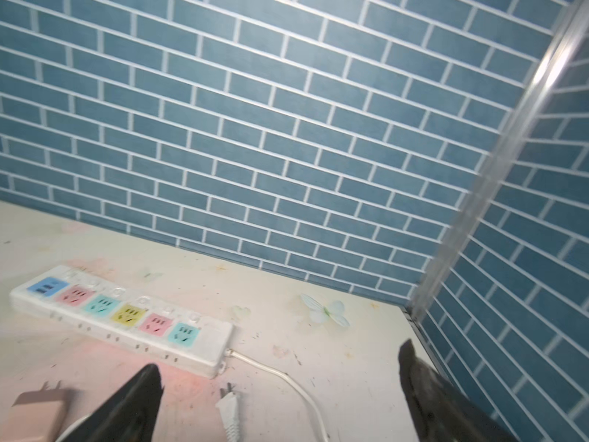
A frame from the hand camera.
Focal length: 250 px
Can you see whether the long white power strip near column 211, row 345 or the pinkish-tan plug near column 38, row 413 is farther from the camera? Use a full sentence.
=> In terms of distance to the camera, between the long white power strip near column 211, row 345 and the pinkish-tan plug near column 38, row 413 the larger belongs to the long white power strip.
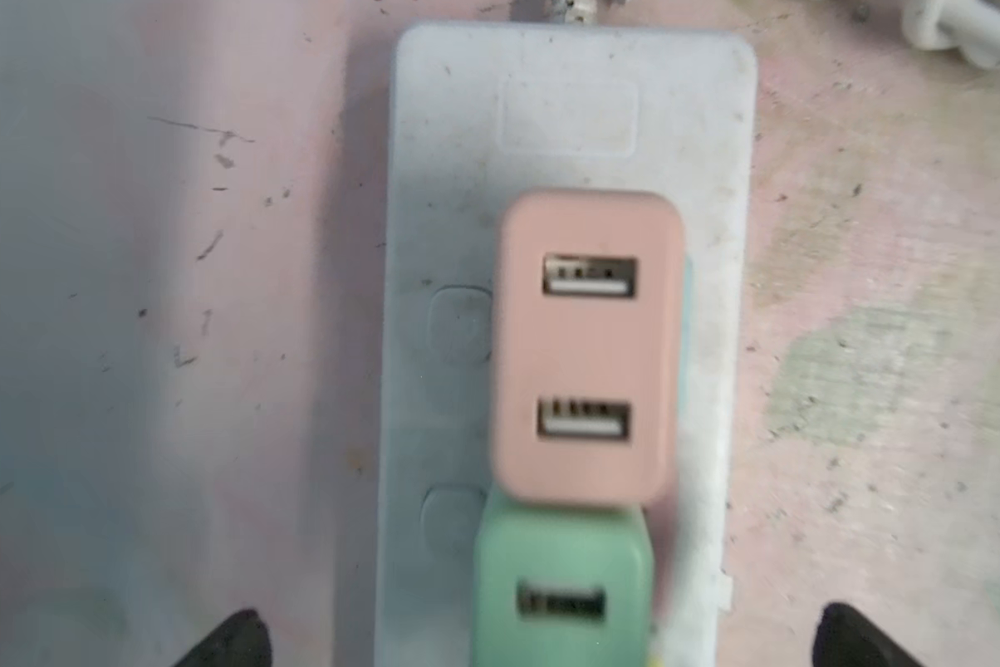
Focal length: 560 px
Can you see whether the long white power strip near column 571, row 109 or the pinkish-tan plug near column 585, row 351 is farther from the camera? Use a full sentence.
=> In terms of distance to the camera, between the long white power strip near column 571, row 109 and the pinkish-tan plug near column 585, row 351 the larger belongs to the long white power strip.
